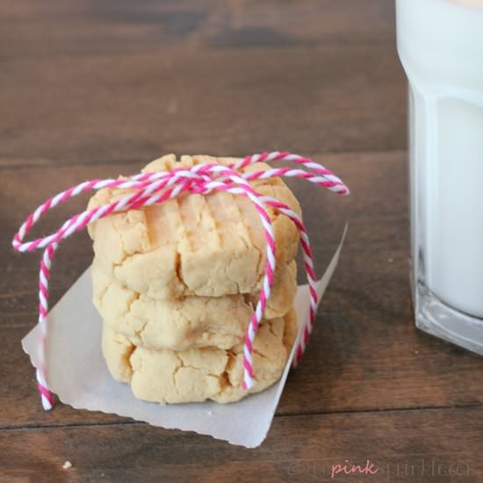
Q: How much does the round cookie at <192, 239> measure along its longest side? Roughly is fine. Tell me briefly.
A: Taking its longest dimension, the round cookie at <192, 239> measures about 5 cm.
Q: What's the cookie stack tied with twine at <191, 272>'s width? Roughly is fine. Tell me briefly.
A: The width of the cookie stack tied with twine at <191, 272> is 7 cm.
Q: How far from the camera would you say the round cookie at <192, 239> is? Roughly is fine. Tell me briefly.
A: The estimated depth of the round cookie at <192, 239> from the camera is 35 cm.
